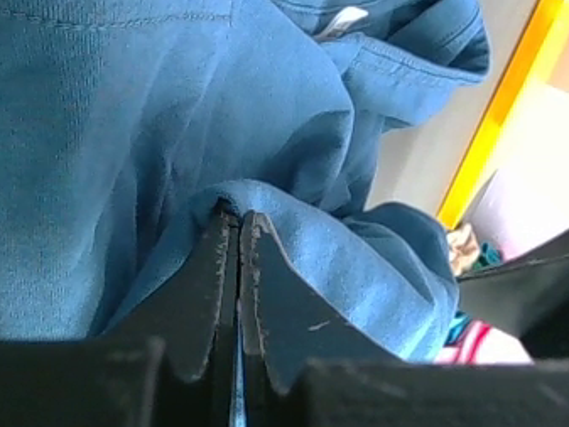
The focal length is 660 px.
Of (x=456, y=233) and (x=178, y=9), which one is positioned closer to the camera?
(x=178, y=9)

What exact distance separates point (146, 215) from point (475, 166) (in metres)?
0.46

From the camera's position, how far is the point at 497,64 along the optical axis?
503mm

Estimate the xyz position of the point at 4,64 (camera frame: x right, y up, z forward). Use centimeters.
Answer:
(-5.2, 2.7, 11.6)

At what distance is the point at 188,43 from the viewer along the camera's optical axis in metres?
0.15

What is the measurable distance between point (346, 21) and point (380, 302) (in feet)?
0.33

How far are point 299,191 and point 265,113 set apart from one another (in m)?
0.04

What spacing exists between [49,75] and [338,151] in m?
0.13

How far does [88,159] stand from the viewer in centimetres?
13.5

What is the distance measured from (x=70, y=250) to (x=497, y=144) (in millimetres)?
496

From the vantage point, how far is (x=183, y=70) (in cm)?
15.6

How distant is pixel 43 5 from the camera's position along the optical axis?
111 mm

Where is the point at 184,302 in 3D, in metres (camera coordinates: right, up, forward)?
(-0.014, -0.012, 0.093)

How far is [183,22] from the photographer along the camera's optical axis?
0.14 meters

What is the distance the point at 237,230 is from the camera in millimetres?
131

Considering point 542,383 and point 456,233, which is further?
point 456,233

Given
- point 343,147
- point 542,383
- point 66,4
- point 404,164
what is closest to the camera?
point 542,383

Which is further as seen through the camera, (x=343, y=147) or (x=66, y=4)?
(x=343, y=147)

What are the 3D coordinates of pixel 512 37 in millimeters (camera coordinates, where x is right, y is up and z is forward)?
(171, 132, 497)

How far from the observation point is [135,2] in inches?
4.88

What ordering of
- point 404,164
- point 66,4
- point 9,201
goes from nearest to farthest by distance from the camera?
point 66,4
point 9,201
point 404,164

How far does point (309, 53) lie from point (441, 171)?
36.4cm

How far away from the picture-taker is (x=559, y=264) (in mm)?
332
